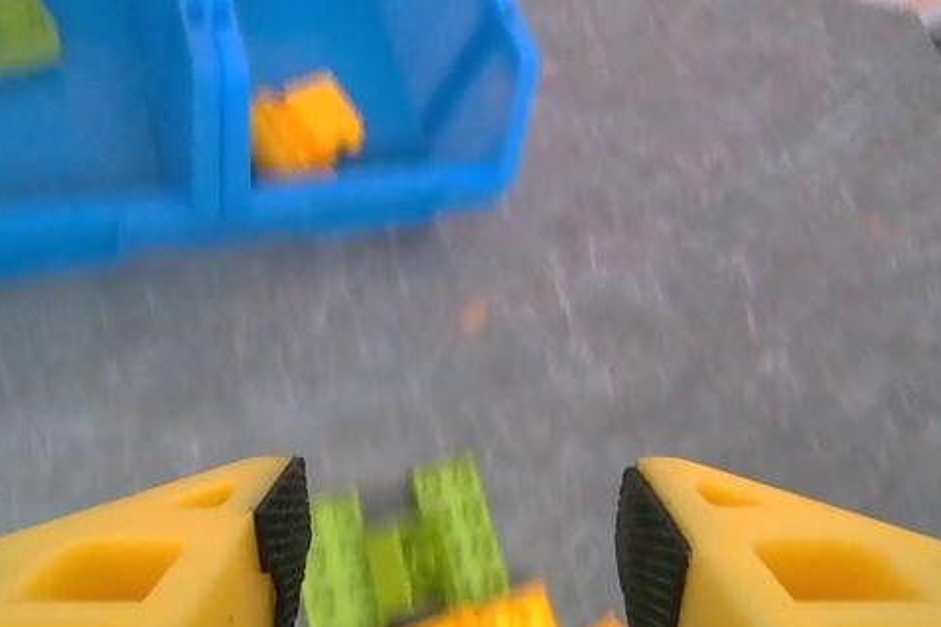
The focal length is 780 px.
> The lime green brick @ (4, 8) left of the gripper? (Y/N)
Y.
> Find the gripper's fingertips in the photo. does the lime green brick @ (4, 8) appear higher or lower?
Higher.
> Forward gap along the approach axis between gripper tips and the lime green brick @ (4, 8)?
~31.2 cm.
